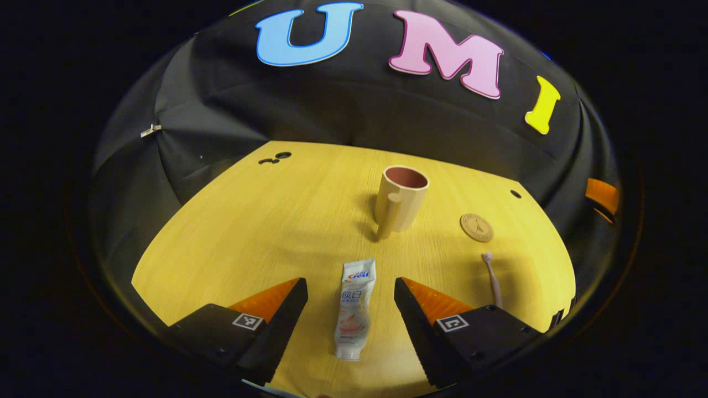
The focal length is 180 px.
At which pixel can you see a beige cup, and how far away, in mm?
(399,200), 221 mm

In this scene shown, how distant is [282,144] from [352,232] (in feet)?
1.607

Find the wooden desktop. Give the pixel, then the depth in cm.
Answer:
[265, 221], 28.9 cm

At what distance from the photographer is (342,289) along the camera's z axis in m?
0.204

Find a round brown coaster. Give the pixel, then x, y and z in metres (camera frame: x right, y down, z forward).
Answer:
(477, 227), at (0.269, 0.058, 0.315)

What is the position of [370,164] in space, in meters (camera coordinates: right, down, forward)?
(0.048, -0.128, 0.490)

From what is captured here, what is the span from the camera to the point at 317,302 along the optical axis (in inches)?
7.46

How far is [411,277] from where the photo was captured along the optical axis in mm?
229

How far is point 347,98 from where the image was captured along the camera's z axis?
441mm

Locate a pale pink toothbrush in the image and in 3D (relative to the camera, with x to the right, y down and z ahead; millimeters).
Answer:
[494,280], at (248, 153, 209)

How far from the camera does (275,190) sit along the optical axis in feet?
1.193

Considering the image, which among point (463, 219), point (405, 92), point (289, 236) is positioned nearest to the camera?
point (289, 236)

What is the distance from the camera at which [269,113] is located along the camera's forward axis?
0.492 m

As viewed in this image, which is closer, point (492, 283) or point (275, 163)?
point (492, 283)

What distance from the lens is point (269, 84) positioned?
1.290ft

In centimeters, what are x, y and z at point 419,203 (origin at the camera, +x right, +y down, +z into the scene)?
(10.6, -0.1, 27.0)

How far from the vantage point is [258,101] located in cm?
44.6

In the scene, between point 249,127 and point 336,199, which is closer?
point 336,199

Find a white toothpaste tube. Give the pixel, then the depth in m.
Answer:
(354, 310), 0.171 m

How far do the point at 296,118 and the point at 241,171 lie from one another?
0.272 m

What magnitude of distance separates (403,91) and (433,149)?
0.243 m

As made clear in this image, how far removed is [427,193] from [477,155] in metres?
0.331
